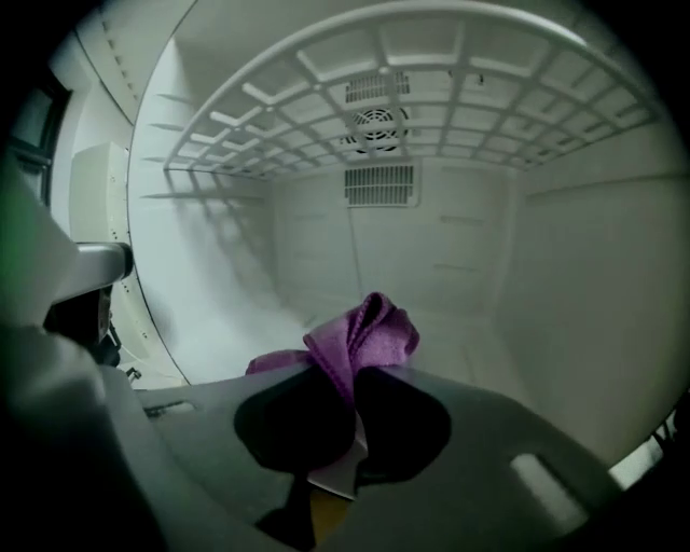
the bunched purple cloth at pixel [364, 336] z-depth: 0.093 meters
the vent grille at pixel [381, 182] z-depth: 0.183 meters
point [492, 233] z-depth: 0.146 meters
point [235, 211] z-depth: 0.190 meters
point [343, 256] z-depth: 0.229 meters
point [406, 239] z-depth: 0.190 meters
